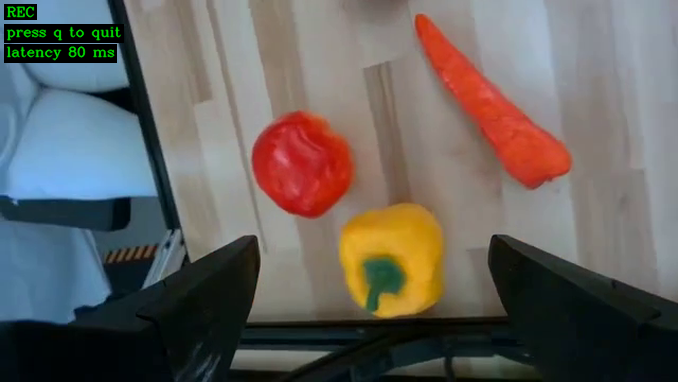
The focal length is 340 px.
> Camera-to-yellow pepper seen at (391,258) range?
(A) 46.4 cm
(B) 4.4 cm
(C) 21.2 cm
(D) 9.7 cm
C
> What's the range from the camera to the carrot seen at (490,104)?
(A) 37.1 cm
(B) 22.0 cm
B
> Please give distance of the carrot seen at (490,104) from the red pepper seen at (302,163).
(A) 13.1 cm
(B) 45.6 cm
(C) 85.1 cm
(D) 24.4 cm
A
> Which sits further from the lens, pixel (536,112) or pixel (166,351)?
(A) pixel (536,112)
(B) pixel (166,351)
A
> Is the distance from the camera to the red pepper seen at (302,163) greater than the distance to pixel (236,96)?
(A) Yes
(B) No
B
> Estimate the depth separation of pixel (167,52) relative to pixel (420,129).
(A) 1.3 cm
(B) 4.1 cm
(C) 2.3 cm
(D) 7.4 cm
D
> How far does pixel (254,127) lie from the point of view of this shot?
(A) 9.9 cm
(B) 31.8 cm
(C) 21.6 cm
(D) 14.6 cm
B
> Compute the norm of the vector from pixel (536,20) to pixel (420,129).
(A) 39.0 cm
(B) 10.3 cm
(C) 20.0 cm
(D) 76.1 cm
B
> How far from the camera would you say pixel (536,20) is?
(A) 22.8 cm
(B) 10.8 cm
A
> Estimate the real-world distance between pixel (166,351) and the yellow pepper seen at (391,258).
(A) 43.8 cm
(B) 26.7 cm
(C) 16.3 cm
C
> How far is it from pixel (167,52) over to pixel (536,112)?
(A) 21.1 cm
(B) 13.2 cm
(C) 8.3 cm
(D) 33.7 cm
D
